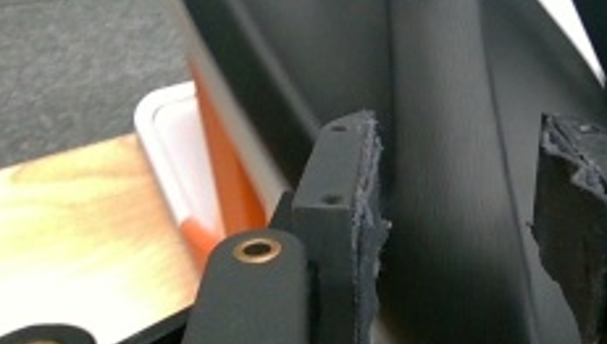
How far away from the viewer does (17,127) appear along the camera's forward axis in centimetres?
104.3

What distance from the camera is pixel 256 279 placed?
0.071 meters

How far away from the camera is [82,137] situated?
1054 mm

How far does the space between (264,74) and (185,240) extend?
165mm

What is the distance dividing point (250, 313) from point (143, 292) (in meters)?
0.258

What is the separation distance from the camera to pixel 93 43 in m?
1.145

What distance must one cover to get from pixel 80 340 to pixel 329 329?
32 mm

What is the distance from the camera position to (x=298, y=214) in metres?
0.080

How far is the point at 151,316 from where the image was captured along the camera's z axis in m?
0.304

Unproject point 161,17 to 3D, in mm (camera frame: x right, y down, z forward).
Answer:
(-278, -313, 1201)

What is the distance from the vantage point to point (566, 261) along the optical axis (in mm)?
91

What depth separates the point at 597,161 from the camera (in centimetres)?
8.4

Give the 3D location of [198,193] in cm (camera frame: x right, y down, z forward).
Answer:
(-5.6, 1.1, 32.9)

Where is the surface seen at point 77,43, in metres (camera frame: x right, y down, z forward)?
(-0.412, -0.242, 1.139)

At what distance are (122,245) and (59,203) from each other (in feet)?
0.130

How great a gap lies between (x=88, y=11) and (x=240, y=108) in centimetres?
112.0

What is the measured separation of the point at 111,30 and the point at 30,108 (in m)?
0.216

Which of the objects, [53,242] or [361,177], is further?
[53,242]

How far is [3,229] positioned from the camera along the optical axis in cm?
31.3

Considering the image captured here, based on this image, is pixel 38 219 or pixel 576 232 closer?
pixel 576 232
